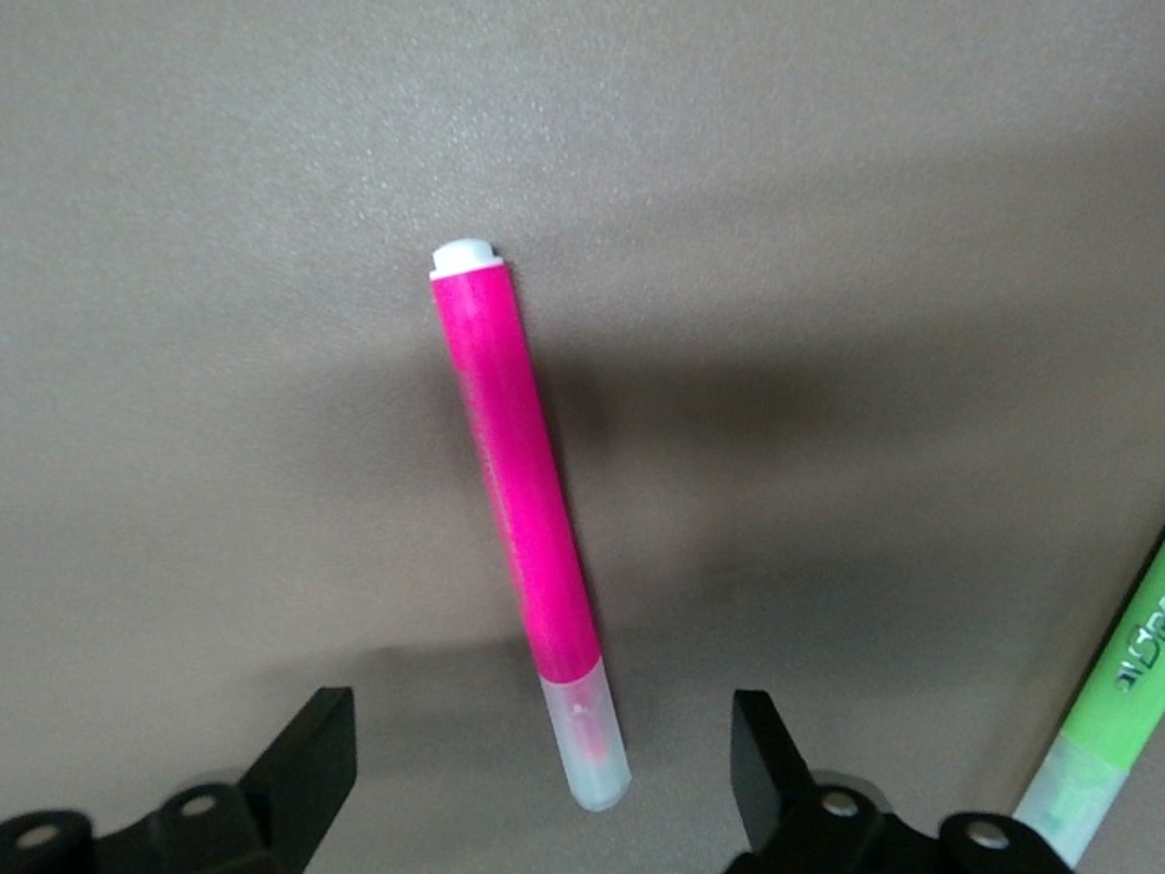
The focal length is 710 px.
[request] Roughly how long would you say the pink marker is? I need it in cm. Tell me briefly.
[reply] Looks like 13.1 centimeters.
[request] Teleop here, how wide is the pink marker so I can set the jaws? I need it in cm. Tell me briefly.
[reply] Somewhere near 1.5 centimeters.
